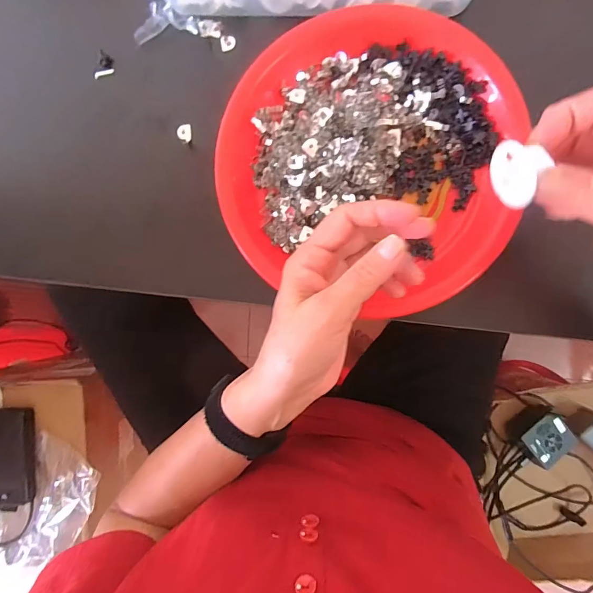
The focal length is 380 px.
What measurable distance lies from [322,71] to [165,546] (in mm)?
376

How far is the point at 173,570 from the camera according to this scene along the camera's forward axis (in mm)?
240

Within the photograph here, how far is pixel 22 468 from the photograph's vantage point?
61.3 centimetres

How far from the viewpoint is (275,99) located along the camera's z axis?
12.16 inches

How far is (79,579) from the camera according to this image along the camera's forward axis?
0.24 meters

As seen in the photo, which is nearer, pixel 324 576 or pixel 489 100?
pixel 324 576

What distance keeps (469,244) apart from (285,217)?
144 mm

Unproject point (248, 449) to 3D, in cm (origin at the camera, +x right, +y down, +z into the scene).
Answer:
(-3.5, 11.3, 27.8)

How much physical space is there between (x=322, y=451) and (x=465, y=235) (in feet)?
0.71

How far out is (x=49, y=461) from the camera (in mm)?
624

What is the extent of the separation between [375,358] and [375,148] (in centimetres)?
27.0

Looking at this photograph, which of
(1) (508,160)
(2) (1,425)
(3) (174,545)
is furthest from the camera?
(2) (1,425)

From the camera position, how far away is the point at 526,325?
1.232ft

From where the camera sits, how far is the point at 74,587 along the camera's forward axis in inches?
9.39

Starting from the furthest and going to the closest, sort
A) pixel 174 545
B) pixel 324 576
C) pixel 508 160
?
pixel 174 545 > pixel 324 576 > pixel 508 160

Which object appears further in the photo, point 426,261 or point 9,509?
point 9,509

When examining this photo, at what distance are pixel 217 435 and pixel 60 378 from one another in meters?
0.49

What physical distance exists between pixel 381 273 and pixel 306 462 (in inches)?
7.38

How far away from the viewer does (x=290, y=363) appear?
21.9cm

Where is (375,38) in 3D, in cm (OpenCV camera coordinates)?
(6.2, -20.3, 29.7)

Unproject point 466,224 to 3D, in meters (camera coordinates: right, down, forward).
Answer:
(0.134, -0.056, 0.295)

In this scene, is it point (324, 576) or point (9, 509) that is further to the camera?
point (9, 509)

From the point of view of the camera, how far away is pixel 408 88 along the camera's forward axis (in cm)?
29.7
